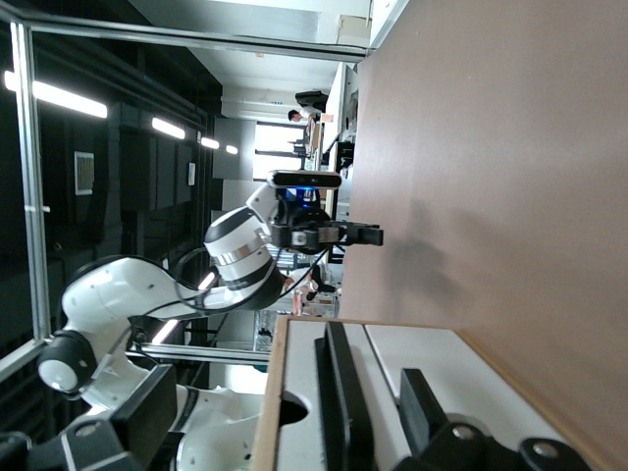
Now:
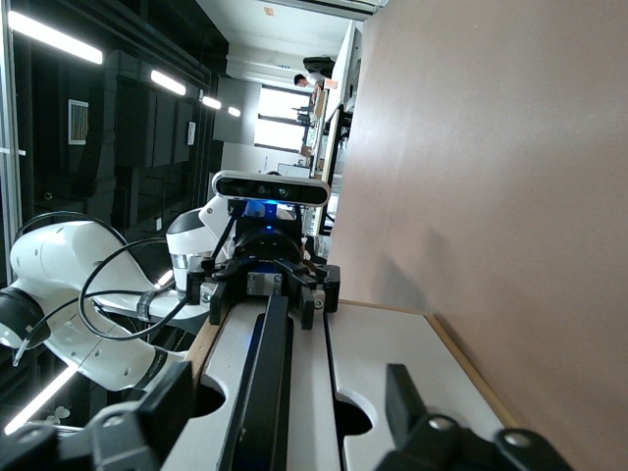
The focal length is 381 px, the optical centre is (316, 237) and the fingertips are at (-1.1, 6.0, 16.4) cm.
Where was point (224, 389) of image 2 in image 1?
[305, 402]
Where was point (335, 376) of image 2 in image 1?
[390, 384]
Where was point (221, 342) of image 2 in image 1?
[291, 363]
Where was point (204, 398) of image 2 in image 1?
[288, 411]
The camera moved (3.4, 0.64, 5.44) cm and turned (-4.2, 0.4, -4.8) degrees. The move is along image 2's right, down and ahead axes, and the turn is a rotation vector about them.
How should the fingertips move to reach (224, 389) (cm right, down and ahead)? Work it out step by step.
Match in image 1: (305, 402)
Lens distortion: small
With the camera's turn undone = (305, 402) rotated by (4.2, -0.4, 4.8) degrees = (290, 368)
Disparity in x = 290 - 224 = 66 px
Pixels from centre = 290 - 316 = -26 px
Depth = (focal length × move right - pixels from centre × move ahead) / disparity = (381 × 3.4 - (-26) × 5.44) / 66 = (1295.4 - (-141.44)) / 66 = 1436.84 / 66 = 21.8 cm
Right of the camera = (x - centre x) × depth / focal length = (224 - 316) × 21.8 / 381 = -5.3 cm
Down from the camera = (y - centre y) × depth / focal length = (389 - 237) × 21.8 / 381 = 8.7 cm
Offset = (right, down, depth) - fingertips = (-5.3, 8.7, 21.8) - (-1.1, 6.0, 16.4) = (-4.2, 2.7, 5.4) cm
Would the fingertips close on that exact spot? no
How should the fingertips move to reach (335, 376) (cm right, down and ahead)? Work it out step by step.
Match in image 1: (390, 384)
Lens distortion: small
With the camera's turn undone = (390, 384) rotated by (4.2, -0.4, 4.8) degrees = (374, 358)
Disparity in x = 374 - 335 = 39 px
Pixels from centre = 374 - 316 = 58 px
Depth = (focal length × move right - pixels from centre × move ahead) / disparity = (381 × 3.4 - 58 × 5.44) / 39 = (1295.4 - 315.52) / 39 = 979.88 / 39 = 25.1 cm
Right of the camera = (x - centre x) × depth / focal length = (335 - 316) × 25.1 / 381 = 1.3 cm
Down from the camera = (y - centre y) × depth / focal length = (376 - 237) × 25.1 / 381 = 9.2 cm
Offset = (right, down, depth) - fingertips = (1.3, 9.2, 25.1) - (-1.1, 6.0, 16.4) = (2.4, 3.2, 8.7) cm
Would the fingertips close on that exact spot? no
